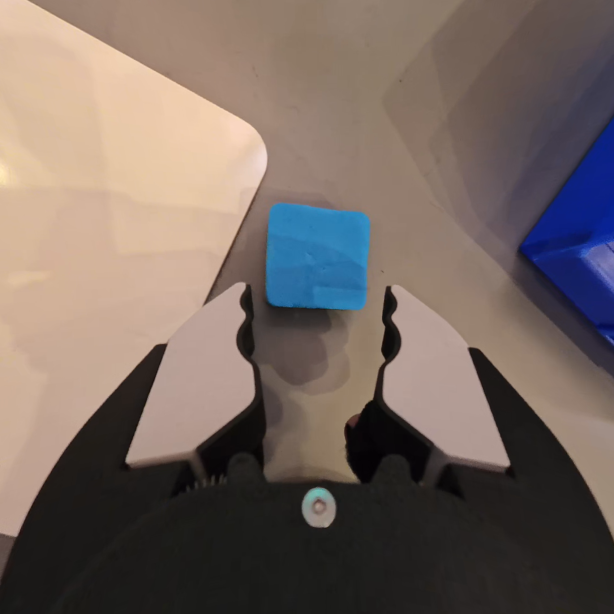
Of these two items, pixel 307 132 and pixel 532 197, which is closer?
pixel 307 132

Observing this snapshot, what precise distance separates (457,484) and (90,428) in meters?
0.079

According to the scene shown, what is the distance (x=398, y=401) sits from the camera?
72 millimetres

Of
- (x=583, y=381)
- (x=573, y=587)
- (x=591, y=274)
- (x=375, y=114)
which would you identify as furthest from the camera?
(x=583, y=381)

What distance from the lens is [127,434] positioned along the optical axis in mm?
67

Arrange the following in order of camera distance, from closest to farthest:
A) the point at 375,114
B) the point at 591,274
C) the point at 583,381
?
the point at 591,274
the point at 375,114
the point at 583,381

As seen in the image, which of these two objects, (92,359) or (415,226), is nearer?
(92,359)

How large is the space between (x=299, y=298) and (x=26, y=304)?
4.97 inches

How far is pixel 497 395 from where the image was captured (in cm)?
7.3

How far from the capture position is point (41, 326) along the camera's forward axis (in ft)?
0.469

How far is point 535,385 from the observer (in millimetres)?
188

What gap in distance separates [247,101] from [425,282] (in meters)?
0.141

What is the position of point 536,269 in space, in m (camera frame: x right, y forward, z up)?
(0.153, 0.185, 0.025)

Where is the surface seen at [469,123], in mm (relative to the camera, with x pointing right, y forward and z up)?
(101, 175, 115)

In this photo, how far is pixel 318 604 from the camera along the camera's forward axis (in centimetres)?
4.0

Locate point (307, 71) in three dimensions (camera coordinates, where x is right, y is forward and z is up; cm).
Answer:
(0.1, 15.9, 13.0)

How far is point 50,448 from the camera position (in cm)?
14.5

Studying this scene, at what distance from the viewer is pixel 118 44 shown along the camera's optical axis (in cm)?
14.5

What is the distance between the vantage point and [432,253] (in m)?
0.174

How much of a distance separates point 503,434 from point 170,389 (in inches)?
3.19

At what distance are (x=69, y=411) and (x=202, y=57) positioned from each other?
188 millimetres

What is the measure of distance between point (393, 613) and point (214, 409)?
50 millimetres
